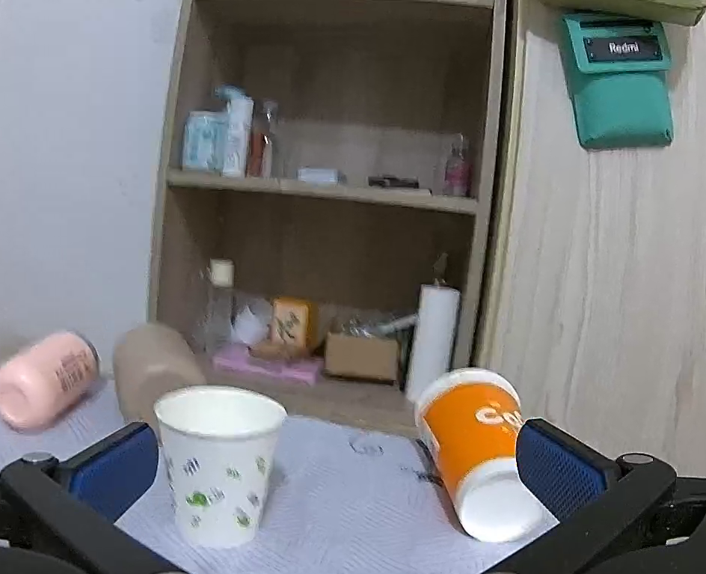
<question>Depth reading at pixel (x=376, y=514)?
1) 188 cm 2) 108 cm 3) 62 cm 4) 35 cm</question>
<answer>4</answer>
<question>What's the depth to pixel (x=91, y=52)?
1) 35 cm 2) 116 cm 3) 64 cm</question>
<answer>2</answer>
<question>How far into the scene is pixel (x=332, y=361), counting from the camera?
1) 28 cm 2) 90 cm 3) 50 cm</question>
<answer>2</answer>
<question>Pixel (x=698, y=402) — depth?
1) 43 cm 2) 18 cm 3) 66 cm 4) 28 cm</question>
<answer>3</answer>
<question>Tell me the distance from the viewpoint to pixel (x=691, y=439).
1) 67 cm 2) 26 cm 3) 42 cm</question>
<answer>1</answer>
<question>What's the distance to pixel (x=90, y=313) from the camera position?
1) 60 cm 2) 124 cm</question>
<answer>2</answer>
